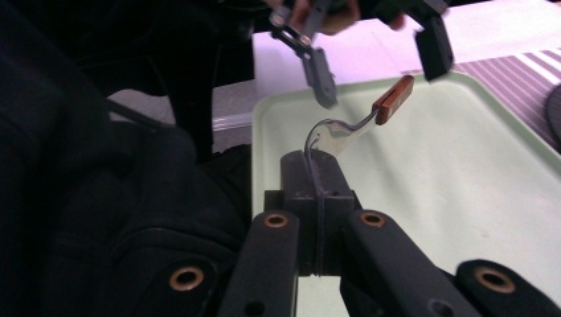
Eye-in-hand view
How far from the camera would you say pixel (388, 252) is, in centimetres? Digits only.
6.1
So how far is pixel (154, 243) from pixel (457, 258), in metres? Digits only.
0.220
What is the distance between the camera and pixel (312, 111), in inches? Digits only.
13.8
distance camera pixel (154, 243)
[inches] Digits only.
8.1
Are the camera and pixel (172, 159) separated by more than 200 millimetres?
Yes
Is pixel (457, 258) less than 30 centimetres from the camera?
Yes
